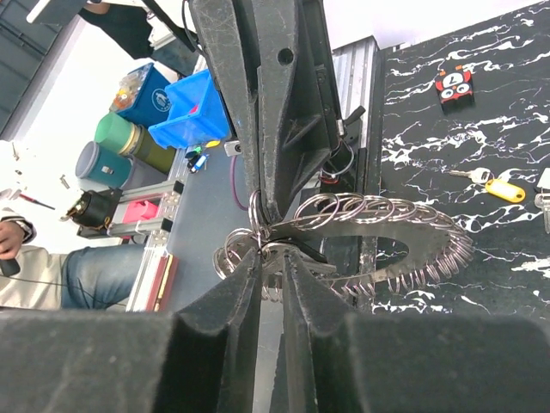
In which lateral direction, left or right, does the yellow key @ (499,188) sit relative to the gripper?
right
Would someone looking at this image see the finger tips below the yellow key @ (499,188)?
yes
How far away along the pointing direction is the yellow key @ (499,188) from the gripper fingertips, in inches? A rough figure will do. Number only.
9
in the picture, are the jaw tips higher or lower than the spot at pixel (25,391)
higher
